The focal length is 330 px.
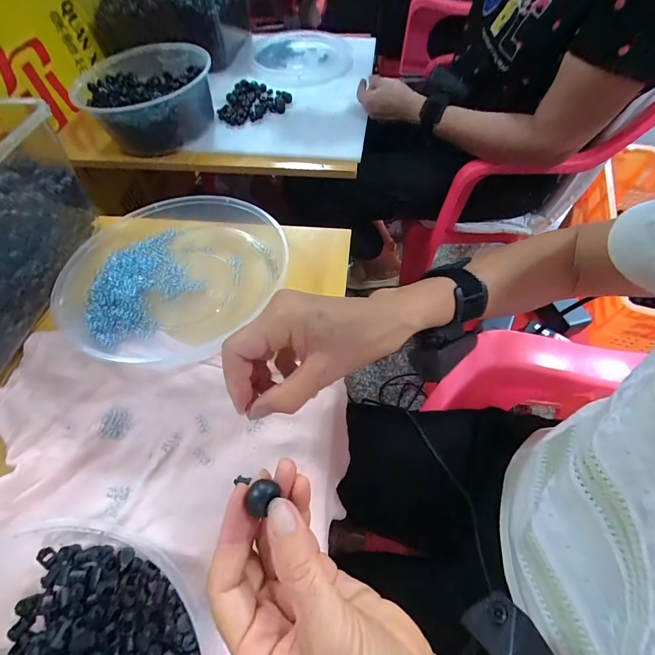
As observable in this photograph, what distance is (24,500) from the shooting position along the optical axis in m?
0.26

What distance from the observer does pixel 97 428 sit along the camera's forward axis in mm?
295

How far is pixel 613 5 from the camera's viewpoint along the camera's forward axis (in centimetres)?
37.3

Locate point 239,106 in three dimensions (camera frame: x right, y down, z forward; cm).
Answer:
(-16.9, -42.3, 63.7)

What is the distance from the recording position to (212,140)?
0.61 meters

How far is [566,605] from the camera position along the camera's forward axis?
243 millimetres

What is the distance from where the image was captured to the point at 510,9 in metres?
0.47

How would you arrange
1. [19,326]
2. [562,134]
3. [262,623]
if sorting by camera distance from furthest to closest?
1. [562,134]
2. [19,326]
3. [262,623]

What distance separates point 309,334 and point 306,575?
0.408ft

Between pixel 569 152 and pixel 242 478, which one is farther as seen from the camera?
pixel 569 152

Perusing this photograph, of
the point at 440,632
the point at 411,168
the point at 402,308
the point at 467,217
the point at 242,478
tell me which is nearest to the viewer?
the point at 402,308

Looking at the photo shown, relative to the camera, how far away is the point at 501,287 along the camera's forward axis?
0.28m

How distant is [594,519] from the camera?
9.09 inches

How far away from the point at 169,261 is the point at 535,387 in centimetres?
45.7

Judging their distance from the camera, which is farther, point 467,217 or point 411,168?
point 467,217

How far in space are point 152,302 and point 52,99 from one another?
59.1cm

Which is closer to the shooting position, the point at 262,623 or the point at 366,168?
the point at 262,623

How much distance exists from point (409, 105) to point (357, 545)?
0.69m

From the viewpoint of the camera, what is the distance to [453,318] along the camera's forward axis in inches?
10.47

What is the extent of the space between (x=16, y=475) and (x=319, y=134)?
0.68 meters

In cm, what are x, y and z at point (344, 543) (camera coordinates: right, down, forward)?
(2.2, 27.6, 42.5)

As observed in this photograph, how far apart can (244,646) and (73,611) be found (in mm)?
151

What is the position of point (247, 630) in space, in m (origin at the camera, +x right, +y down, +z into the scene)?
(-0.037, 0.142, 0.155)
